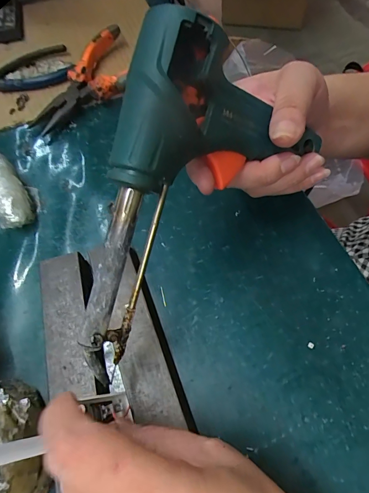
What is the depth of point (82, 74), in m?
0.32
